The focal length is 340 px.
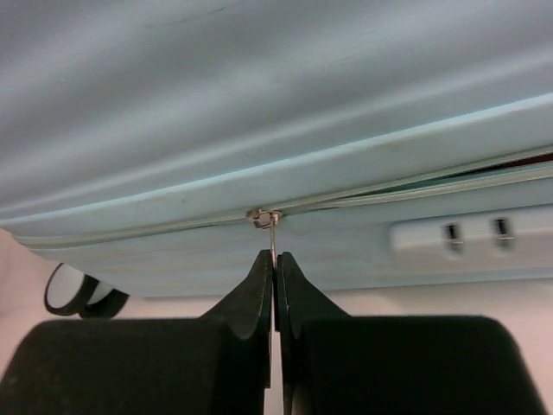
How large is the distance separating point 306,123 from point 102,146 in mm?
93

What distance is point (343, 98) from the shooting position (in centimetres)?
11.8

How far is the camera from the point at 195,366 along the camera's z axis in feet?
0.102

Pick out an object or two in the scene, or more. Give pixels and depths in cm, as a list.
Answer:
- slider (263, 218): 16.2 cm

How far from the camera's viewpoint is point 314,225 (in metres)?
0.168

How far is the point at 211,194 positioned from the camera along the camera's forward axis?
0.517ft

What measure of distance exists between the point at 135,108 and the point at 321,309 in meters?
0.107

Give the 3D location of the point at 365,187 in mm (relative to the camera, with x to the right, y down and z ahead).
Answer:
(36, -9, 141)

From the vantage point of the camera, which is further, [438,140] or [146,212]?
[146,212]

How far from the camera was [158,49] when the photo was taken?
0.118 metres

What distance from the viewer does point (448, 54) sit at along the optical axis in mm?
105

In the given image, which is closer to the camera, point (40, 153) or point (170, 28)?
point (170, 28)

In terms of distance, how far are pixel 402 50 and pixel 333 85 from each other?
0.078 feet

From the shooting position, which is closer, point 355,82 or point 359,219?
point 355,82

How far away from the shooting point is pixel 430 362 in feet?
0.102

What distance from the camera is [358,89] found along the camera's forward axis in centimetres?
11.5

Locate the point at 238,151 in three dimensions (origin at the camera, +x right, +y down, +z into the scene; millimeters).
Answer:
(-17, -23, 142)

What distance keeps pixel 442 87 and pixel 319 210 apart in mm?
72
